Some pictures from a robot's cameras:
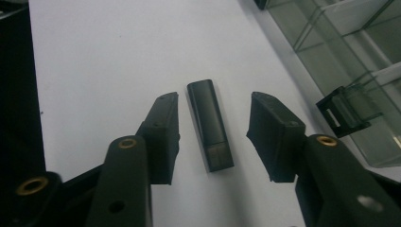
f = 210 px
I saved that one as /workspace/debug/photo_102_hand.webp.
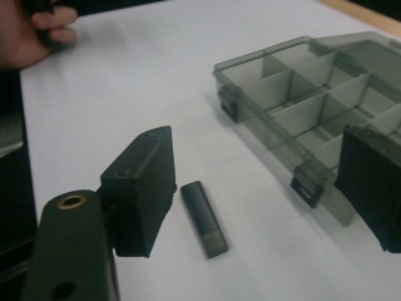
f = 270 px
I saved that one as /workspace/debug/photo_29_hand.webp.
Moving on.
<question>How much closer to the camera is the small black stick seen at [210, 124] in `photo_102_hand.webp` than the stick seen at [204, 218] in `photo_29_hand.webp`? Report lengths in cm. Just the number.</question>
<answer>6.7</answer>
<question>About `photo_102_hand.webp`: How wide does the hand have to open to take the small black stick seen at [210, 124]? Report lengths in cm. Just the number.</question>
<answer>1.6</answer>
